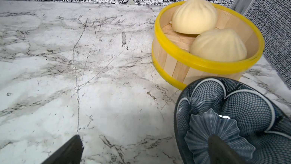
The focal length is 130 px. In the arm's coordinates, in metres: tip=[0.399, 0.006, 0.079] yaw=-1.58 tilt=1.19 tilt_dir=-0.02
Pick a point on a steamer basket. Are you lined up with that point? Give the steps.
Steamer basket: pixel (173, 64)
Where the gripper would land if lowered vertically: (143, 161)
Gap right in the picture ~ 0.042 m
Gap up in the picture ~ 0.101 m
Picture right, in the arm's axes = (cos(yaw), sin(yaw)) = (cos(-1.58), sin(-1.58)) = (-0.009, -1.000)
Picture up, in the arm's axes = (-sin(yaw), cos(yaw)) = (1.000, -0.009)
Move = gap right * picture right + gap up * picture up = 0.042 * (-0.009, -1.000) + 0.101 * (1.000, -0.009) = (0.101, -0.043) m
Target = tip + move = (0.399, 0.006) + (0.101, -0.043) = (0.500, -0.037) m
Distance to move = sqrt(0.101**2 + (-0.043)**2) = 0.110 m
Lined up (within 0.02 m)? 0.110 >= 0.02, so no
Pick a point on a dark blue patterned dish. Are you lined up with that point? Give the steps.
Dark blue patterned dish: pixel (251, 110)
Where the gripper would land if lowered vertically: (143, 161)
Gap right in the picture ~ 0.114 m
Gap up in the picture ~ 0.035 m
Picture right, in the arm's axes = (cos(yaw), sin(yaw)) = (cos(-1.58), sin(-1.58)) = (-0.009, -1.000)
Picture up, in the arm's axes = (-sin(yaw), cos(yaw)) = (1.000, -0.009)
Move = gap right * picture right + gap up * picture up = 0.114 * (-0.009, -1.000) + 0.035 * (1.000, -0.009) = (0.034, -0.114) m
Target = tip + move = (0.399, 0.006) + (0.034, -0.114) = (0.433, -0.108) m
Distance to move = sqrt(0.034**2 + (-0.114)**2) = 0.119 m
Lined up (within 0.02 m)? 0.119 >= 0.02, so no
